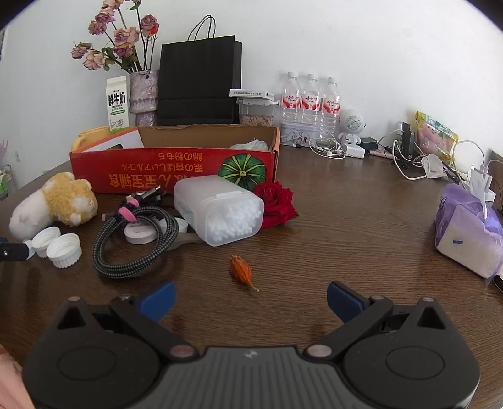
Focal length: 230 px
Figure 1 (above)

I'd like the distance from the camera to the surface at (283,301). 17.0 cm
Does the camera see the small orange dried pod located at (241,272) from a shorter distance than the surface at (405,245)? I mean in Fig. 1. yes
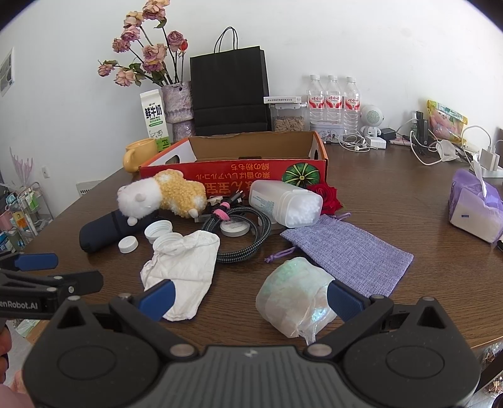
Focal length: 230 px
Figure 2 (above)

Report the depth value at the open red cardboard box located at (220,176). 37.1 cm
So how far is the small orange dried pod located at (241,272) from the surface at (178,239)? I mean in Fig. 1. 7.6 cm
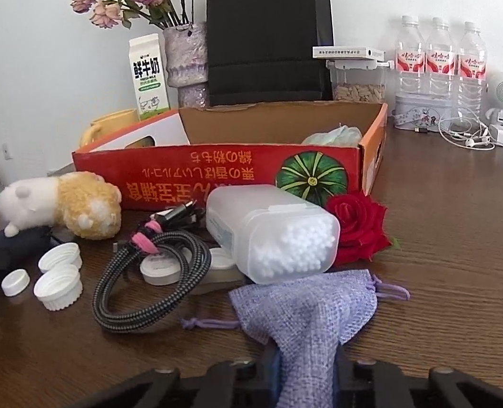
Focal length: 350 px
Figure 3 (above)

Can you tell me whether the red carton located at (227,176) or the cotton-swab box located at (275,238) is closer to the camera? the cotton-swab box
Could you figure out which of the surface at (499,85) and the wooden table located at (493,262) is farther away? the surface at (499,85)
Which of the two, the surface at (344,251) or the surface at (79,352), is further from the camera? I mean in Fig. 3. the surface at (344,251)
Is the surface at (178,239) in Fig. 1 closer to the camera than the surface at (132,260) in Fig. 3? yes
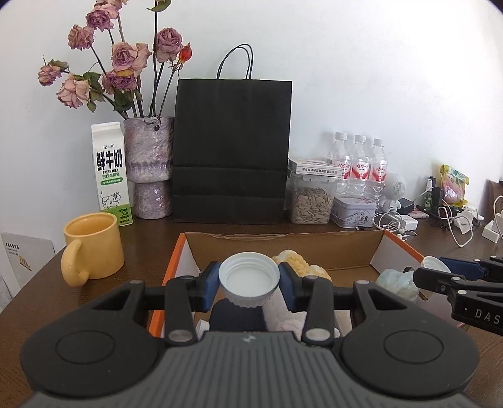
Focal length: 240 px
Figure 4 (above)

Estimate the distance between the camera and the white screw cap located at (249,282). 13.7 cm
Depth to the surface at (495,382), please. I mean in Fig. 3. 12.8 cm
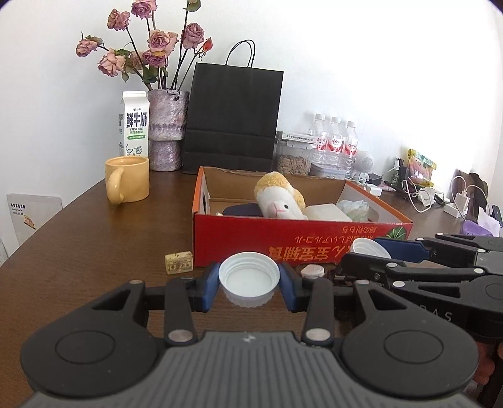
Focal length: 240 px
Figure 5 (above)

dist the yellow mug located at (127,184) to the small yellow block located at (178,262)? 24.1 cm
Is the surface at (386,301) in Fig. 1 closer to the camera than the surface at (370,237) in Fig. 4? yes
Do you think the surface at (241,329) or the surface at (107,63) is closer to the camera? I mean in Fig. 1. the surface at (241,329)
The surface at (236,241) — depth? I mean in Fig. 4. 32.6 cm
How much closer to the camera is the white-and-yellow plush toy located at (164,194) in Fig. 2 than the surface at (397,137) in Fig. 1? 31.5 cm
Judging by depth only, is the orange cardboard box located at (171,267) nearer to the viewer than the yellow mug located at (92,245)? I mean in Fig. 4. yes
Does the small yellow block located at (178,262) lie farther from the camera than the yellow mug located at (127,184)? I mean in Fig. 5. no
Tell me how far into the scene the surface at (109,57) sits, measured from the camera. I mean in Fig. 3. 98.4 cm
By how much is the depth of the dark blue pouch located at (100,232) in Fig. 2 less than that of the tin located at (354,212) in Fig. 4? 22.5 cm
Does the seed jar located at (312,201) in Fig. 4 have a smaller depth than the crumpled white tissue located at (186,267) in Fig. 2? no
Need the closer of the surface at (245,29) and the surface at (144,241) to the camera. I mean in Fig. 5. the surface at (144,241)
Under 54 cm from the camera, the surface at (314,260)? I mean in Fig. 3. yes
